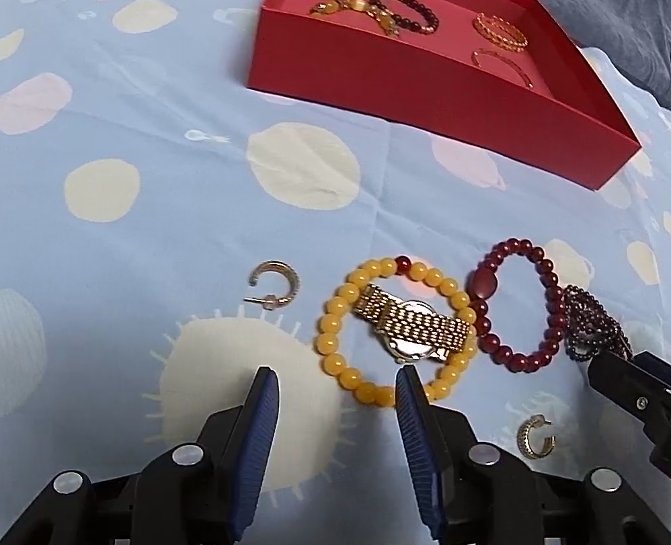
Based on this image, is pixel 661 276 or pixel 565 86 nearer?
pixel 661 276

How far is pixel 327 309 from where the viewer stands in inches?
5.92

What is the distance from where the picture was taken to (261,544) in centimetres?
10.7

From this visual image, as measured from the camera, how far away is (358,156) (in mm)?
195

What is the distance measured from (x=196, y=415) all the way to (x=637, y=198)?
1.103 ft

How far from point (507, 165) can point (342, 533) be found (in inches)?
8.30

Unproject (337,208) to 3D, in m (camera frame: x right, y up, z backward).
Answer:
(0.001, 0.027, -0.176)

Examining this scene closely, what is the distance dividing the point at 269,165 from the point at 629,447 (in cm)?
22.5

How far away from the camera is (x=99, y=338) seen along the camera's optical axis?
124mm

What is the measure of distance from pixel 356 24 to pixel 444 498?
0.987 ft

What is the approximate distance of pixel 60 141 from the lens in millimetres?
154

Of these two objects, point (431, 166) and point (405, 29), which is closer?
point (431, 166)

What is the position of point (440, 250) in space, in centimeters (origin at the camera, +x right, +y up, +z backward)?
(4.7, 1.0, -18.0)

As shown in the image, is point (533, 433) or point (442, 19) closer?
point (533, 433)

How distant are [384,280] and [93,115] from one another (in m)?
0.159

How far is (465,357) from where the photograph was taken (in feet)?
0.506

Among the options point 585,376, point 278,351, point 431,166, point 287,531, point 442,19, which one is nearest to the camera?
point 287,531

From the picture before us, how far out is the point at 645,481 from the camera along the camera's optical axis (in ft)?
0.489

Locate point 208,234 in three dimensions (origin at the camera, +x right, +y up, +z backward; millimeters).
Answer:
(-49, 14, -154)

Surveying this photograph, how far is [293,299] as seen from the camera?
5.94 inches

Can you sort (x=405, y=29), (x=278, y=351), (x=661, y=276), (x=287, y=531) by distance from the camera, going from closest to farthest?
(x=287, y=531), (x=278, y=351), (x=661, y=276), (x=405, y=29)

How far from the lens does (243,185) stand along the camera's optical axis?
16.9 cm

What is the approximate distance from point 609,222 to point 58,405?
0.314m
